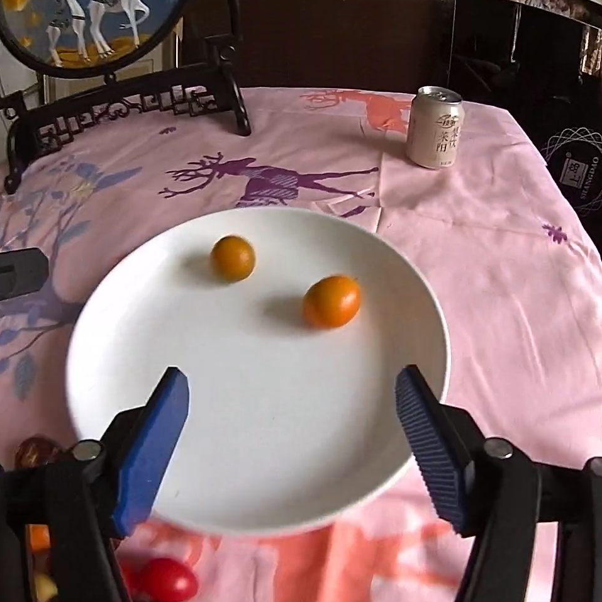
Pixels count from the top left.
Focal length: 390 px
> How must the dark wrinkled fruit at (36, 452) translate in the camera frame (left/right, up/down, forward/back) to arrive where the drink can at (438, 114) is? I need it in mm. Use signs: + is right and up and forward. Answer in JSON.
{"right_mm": 330, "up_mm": 295, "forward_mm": 191}
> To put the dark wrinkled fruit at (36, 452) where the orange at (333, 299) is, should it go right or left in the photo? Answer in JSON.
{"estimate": "right"}
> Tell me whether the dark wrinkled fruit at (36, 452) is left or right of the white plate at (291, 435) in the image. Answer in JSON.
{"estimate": "left"}
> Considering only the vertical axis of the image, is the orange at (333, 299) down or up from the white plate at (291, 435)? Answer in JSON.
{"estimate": "up"}
